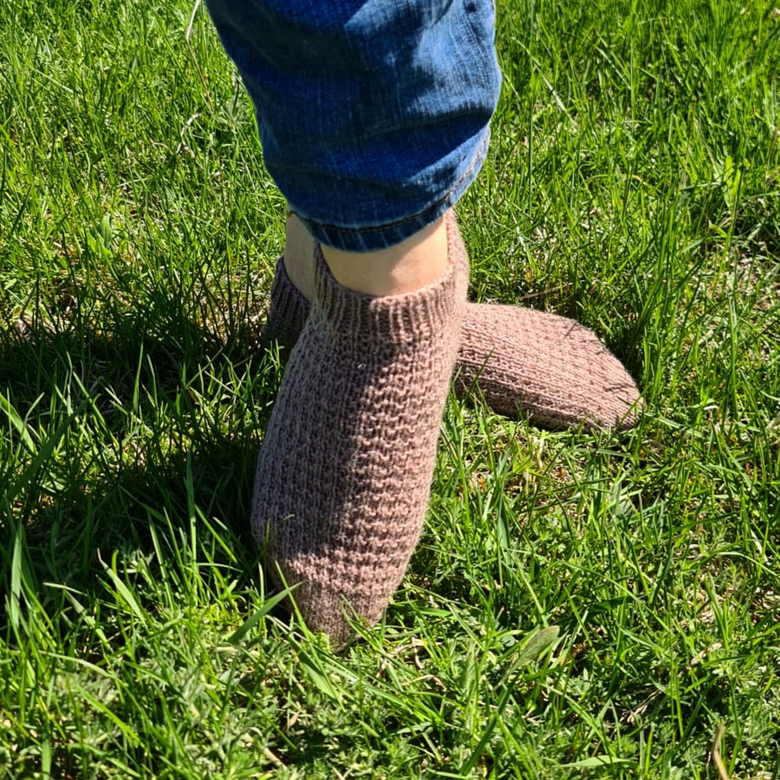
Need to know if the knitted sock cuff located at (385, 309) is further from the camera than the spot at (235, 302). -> No.
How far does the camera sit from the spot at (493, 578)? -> About 87.8 cm.
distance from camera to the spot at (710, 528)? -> About 93.4 cm.
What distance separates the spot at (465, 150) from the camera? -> About 79.0 cm.
